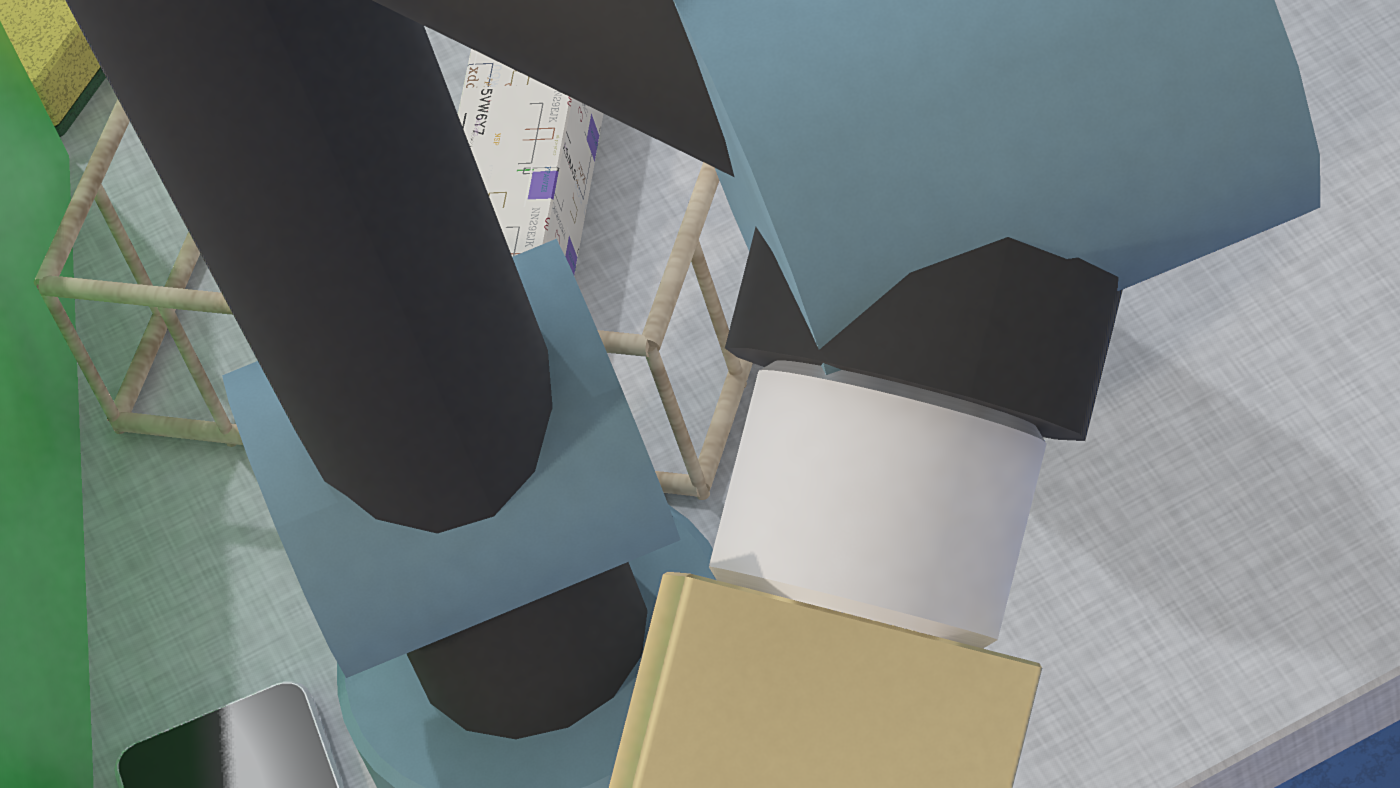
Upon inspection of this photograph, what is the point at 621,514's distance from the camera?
1324mm

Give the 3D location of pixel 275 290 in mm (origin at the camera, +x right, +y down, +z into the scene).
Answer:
(-118, -29, 1156)

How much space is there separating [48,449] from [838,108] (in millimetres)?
713

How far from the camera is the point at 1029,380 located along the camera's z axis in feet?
2.944

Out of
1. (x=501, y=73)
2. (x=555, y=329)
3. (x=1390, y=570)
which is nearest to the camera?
(x=555, y=329)

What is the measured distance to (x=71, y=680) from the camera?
1491 millimetres

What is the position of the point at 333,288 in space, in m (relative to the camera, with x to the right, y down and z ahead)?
(-0.101, -0.029, 1.152)

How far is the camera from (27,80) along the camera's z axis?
64.49 inches

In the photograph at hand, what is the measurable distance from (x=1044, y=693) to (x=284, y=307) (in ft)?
1.219

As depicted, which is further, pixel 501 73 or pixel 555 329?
pixel 501 73

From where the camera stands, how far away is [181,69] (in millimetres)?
1039

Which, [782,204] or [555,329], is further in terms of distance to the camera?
[555,329]

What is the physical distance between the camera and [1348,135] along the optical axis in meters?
1.545

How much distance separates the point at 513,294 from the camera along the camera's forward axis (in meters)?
1.245

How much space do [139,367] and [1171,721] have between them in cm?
43.3

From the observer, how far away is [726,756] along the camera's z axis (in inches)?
35.33

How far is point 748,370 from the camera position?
1531mm

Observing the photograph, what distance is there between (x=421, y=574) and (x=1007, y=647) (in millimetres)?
232

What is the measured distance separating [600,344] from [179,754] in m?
0.267

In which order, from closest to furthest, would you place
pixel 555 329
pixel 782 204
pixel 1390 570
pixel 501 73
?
pixel 782 204 < pixel 555 329 < pixel 1390 570 < pixel 501 73

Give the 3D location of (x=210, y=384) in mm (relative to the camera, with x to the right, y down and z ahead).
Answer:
(-181, -4, 1542)

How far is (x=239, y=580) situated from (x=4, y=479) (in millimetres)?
107

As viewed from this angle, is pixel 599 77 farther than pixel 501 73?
No
